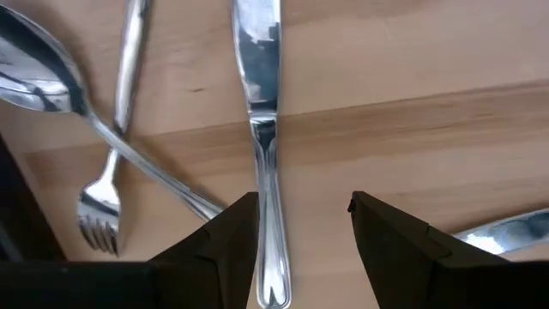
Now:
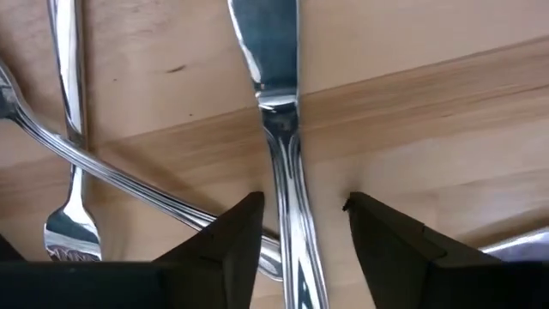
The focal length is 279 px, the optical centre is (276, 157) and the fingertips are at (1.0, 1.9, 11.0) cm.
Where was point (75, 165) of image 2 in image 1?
[113, 149]
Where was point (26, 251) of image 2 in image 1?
[57, 218]
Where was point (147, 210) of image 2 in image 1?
[161, 192]
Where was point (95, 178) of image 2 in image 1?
[127, 162]
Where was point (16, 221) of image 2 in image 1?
[54, 191]
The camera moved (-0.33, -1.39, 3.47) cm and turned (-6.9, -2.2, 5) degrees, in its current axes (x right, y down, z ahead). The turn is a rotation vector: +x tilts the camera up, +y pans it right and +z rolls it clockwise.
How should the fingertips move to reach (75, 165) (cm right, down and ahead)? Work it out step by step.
In image 1: (113, 149)
Lens distortion: small
With the camera's turn undone = (113, 149) rotated by (6.9, 2.2, -5) degrees = (124, 129)
Shift in x = 124 - 75 = 49 px
Pixels from centre = 124 - 276 = -152 px
Depth = (focal length × move right - pixels from centre × move ahead) / shift = (279 × (-0.33) - (-152) × 3.47) / 49 = (-92.07 - (-527.44)) / 49 = 435.37 / 49 = 8.9 cm
Right of the camera = (x - centre x) × depth / focal length = (75 - 276) × 8.9 / 279 = -6.4 cm
Down from the camera = (y - centre y) × depth / focal length = (165 - 157) × 8.9 / 279 = 0.3 cm
Offset = (right, down, depth) - fingertips = (-6.4, 0.3, 8.9) - (1.0, 1.9, 11.0) = (-7.4, -1.6, -2.1) cm
Between the fingers? no
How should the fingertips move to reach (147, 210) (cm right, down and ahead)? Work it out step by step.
In image 1: (161, 192)
Lens distortion: small
With the camera's turn undone = (161, 192) rotated by (6.9, 2.2, -5) degrees = (176, 167)
Shift in y = 167 - 210 = -43 px
Pixels from centre = 167 - 157 = 10 px
Depth = (focal length × move down - pixels from centre × move ahead) / shift = (279 × (-1.39) - 10 × 3.47) / (-43) = (-387.81 - 34.7) / (-43) = -422.51 / (-43) = 9.8 cm
Right of the camera = (x - centre x) × depth / focal length = (147 - 276) × 9.8 / 279 = -4.5 cm
Down from the camera = (y - centre y) × depth / focal length = (210 - 157) × 9.8 / 279 = 1.9 cm
Offset = (right, down, depth) - fingertips = (-4.5, 1.9, 9.8) - (1.0, 1.9, 11.0) = (-5.5, 0.0, -1.2) cm
Between the fingers? no
